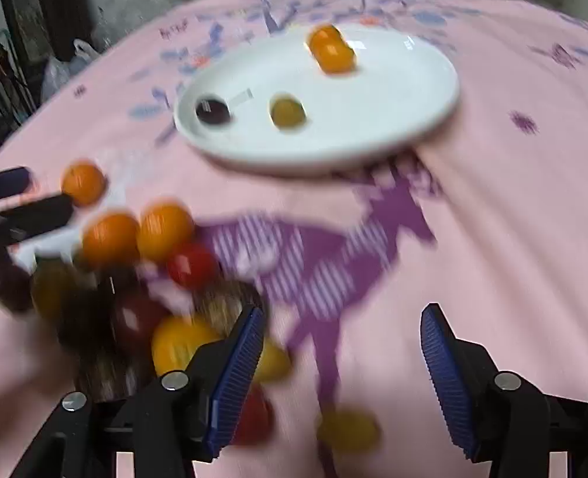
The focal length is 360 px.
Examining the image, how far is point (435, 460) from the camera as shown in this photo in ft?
0.431

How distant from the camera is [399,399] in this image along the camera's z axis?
0.505 ft

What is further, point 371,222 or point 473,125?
point 473,125

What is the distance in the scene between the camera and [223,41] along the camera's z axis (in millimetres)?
466

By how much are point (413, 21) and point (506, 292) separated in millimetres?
411

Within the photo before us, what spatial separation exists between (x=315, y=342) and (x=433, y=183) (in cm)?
13.8

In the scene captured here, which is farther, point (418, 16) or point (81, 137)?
point (418, 16)

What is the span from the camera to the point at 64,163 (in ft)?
1.119

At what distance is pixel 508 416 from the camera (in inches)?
2.34

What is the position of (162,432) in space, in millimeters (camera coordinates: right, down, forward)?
(-28, 39, 63)

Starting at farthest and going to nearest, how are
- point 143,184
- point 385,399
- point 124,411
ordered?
1. point 143,184
2. point 385,399
3. point 124,411

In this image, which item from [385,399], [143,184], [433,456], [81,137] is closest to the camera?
[433,456]

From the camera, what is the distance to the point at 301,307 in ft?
0.641

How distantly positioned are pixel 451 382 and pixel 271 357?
0.100 meters

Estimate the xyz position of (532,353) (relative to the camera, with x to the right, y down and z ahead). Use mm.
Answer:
(117, 60, 146)

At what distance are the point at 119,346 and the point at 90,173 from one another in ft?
0.580

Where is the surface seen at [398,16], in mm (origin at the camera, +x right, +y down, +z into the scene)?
(141, -319, 428)

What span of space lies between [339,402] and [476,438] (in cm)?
10.6

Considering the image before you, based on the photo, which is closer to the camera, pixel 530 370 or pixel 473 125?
pixel 530 370

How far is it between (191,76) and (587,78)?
19.21 inches

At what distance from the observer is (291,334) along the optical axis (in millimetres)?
187

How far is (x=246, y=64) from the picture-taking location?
0.369 m

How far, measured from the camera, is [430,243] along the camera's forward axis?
0.205 meters
